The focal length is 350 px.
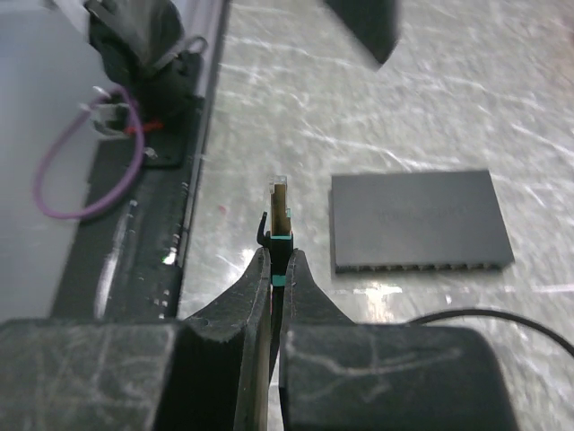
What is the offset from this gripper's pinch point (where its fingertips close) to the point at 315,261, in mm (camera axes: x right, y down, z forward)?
(27, 29, 201)

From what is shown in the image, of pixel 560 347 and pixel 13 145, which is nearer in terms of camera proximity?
pixel 560 347

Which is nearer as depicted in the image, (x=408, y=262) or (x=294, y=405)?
(x=294, y=405)

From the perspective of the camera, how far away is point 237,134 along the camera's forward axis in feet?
1.44

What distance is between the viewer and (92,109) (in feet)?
1.56

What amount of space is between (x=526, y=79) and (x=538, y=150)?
4.42 inches

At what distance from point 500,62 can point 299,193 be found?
1.065ft

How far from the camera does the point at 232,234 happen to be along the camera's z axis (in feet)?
1.22

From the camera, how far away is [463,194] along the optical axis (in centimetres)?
34.2

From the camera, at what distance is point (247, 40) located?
524mm

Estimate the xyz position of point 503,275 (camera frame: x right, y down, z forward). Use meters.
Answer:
(0.196, 0.057, 0.327)

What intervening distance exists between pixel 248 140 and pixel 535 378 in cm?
36.8

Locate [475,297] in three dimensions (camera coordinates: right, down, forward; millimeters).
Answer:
(166, 77, 320)

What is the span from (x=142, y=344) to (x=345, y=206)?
1.058ft

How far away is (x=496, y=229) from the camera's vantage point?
0.32m

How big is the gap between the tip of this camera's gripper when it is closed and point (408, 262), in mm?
200

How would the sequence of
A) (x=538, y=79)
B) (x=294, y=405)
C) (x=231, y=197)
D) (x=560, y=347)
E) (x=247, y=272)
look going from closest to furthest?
(x=294, y=405), (x=247, y=272), (x=560, y=347), (x=231, y=197), (x=538, y=79)

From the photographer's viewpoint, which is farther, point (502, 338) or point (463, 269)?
point (463, 269)

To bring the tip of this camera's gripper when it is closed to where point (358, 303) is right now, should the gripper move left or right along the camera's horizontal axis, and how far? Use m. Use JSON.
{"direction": "right", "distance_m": 0.065}

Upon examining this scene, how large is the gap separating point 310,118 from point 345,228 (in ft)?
0.56

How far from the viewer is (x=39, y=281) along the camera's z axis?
1.192 ft

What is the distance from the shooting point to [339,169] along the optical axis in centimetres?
40.0

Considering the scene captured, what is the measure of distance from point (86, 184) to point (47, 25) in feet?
1.19

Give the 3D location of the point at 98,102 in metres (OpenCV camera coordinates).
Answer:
(-0.268, -0.152, 0.479)

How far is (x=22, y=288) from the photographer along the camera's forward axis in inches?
14.21

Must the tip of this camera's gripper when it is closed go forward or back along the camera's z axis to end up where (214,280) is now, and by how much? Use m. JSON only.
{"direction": "forward", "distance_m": 0.202}

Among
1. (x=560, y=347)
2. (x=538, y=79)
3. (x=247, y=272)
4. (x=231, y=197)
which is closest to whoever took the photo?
(x=247, y=272)
